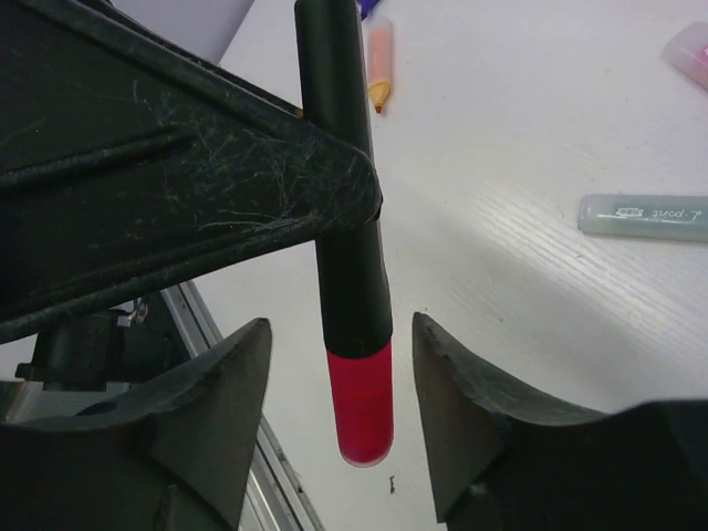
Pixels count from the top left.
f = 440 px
Now determine: the point at [297, 503] or the point at [590, 90], which is farther from the camera?
point at [297, 503]
How far off is the point at [461, 278] from the point at [297, 503] (inches)? Number only.
9.0
I'd like the distance from the camera to the point at [196, 222]. Give it in inches. Number only.
3.2
Less than 9 inches between the lens and the point at [461, 278]? Reply YES or NO.
NO
